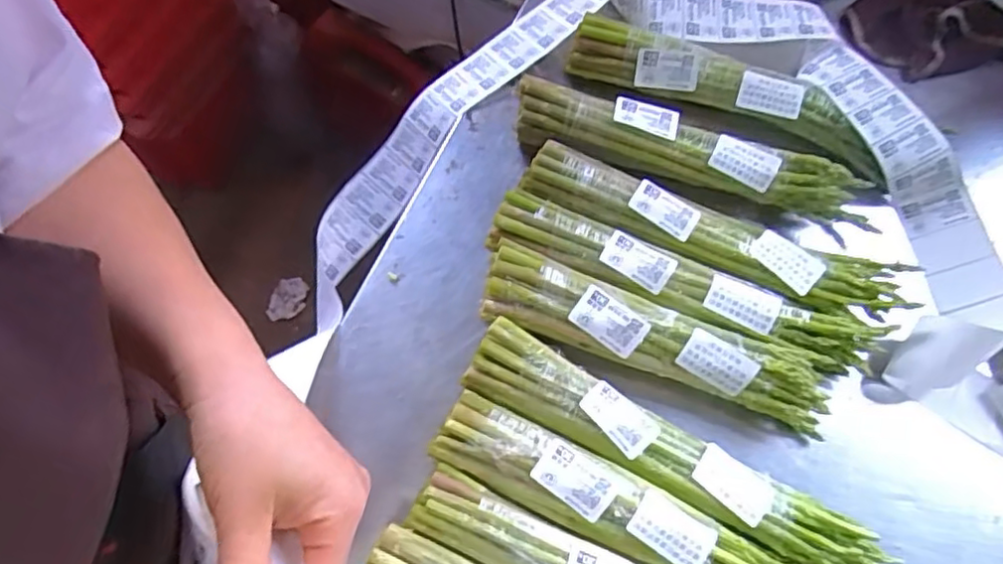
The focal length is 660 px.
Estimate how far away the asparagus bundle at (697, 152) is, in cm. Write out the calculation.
Edge pixels: (518, 107), (853, 198)
True size ~ 27.4 cm
Size in pixels = sqrt((853 - 518)**2 + (198 - 107)**2) = 347 px
Depth = focal length * true size / size in pixels = 660 * 27.4 / 347 = 52.1 cm
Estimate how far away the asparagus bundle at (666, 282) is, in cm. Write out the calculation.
Edge pixels: (496, 213), (867, 352)
True size ~ 28.8 cm
Size in pixels = sqrt((867 - 496)**2 + (352 - 213)**2) = 396 px
Depth = focal length * true size / size in pixels = 660 * 28.8 / 396 = 48.0 cm
